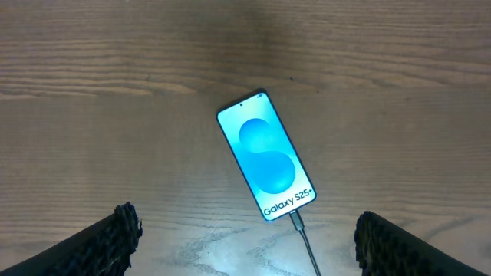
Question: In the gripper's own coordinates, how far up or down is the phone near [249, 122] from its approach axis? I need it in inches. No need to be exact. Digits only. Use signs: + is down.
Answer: 2

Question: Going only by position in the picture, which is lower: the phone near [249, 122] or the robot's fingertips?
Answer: the robot's fingertips

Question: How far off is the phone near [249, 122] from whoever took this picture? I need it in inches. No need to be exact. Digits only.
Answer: 13

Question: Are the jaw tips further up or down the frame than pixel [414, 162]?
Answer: down

